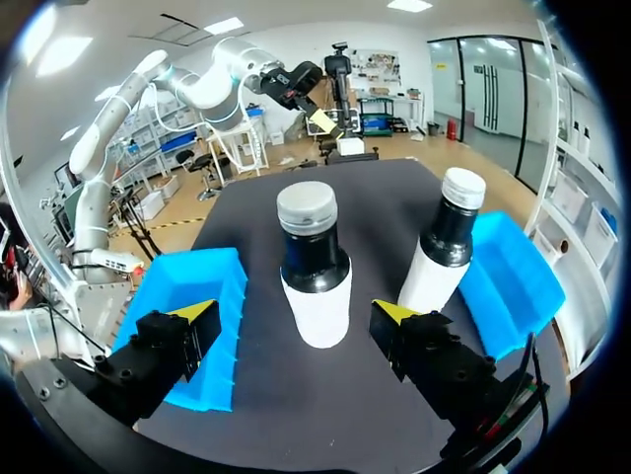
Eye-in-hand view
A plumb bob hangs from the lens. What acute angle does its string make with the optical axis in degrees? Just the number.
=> 49
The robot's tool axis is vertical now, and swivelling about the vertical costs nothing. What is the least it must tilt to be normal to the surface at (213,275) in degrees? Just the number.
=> 79
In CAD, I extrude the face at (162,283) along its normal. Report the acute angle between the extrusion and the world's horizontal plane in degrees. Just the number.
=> 2
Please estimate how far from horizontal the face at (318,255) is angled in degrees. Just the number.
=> 87
